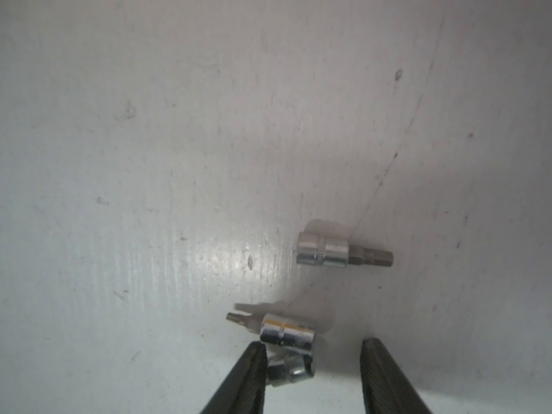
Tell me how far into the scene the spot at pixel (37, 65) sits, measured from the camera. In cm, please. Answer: 9.1
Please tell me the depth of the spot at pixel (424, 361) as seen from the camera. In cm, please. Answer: 8.8
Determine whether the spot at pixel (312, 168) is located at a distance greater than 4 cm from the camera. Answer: Yes.
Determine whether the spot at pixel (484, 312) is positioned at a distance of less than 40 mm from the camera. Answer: No.
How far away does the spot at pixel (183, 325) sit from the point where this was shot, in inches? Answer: 4.1
